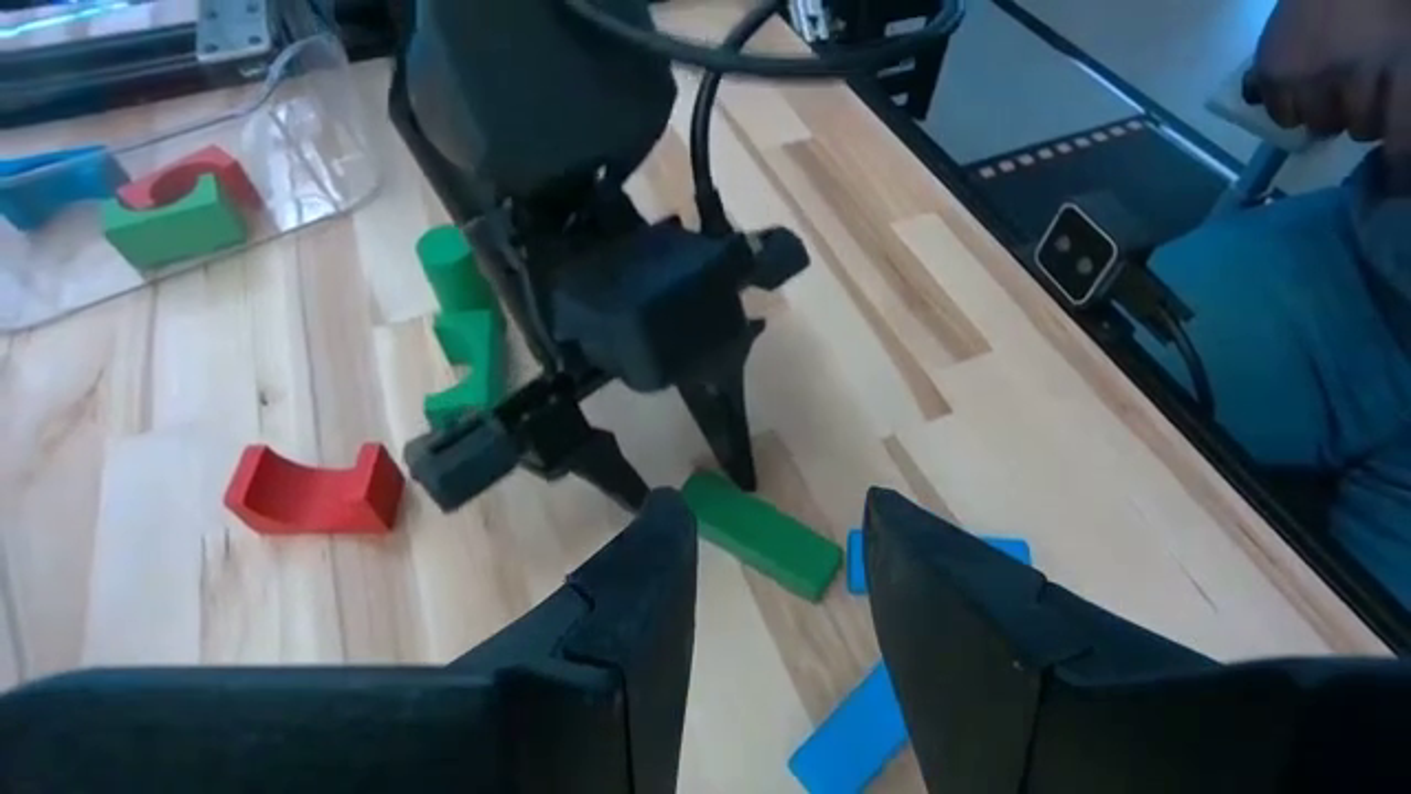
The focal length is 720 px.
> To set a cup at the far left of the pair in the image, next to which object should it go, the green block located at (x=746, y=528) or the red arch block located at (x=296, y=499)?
The red arch block.
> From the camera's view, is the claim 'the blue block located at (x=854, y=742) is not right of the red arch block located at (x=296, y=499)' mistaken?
Yes.
